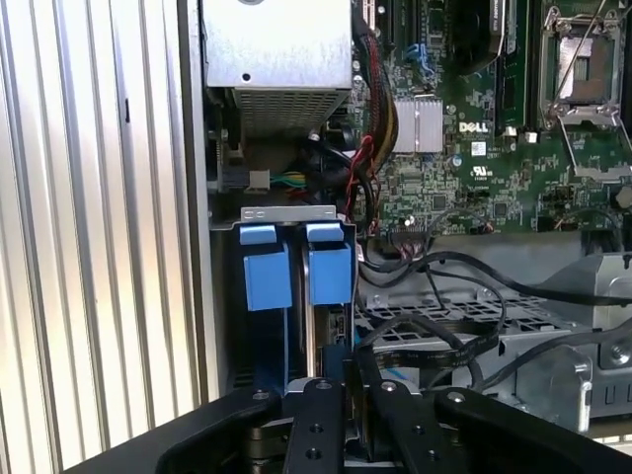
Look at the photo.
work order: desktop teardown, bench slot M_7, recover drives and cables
Q: Tell me how far into the scene the point at (260, 359) sits, measured from the camera. Answer in mm.
A: Approx. 288 mm
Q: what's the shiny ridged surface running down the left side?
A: it looks like a silvery metal surface with long parallel ridges, which the computer case is sitting next to.
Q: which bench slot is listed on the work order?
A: the work order lists bench slot M_7.
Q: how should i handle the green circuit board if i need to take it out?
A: hold it by the edges, with the power off and yourself grounded, so you don't damage the components.
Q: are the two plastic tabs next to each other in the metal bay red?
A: no, they're blue.
